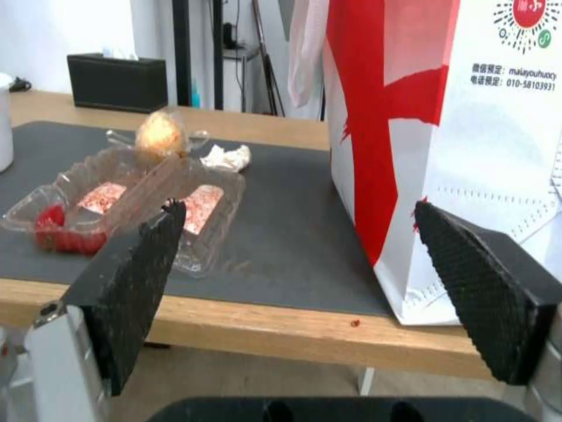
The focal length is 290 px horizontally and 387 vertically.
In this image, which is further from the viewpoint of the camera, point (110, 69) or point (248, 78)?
point (248, 78)

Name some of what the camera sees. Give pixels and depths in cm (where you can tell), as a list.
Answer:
- takeout bag [445,134]: 22.5 cm
- tan wrapped ball [160,134]: 48.4 cm
- clear hinged tray [129,206]
- crumpled tissue [228,157]: 49.0 cm
- black tissue box [117,81]: 72.9 cm

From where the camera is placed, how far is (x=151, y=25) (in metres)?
0.909

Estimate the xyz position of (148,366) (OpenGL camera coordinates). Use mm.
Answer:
(-524, -466, -1118)

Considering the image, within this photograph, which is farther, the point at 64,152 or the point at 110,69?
the point at 110,69

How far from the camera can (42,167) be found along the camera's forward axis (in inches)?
17.71

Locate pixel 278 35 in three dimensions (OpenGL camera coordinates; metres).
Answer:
(-0.034, 1.272, -2.781)

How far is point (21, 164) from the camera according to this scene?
1.489 feet

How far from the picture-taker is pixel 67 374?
61 millimetres

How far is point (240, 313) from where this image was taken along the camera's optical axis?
269 millimetres

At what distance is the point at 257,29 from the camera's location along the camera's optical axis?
2.573 metres

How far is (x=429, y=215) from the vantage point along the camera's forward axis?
0.379 ft

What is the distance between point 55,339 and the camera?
0.212ft

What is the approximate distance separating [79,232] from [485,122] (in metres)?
0.384

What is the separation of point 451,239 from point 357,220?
0.706ft

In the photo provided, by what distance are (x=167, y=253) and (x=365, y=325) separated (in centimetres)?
21.8

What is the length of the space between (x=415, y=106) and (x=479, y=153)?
2.32 inches
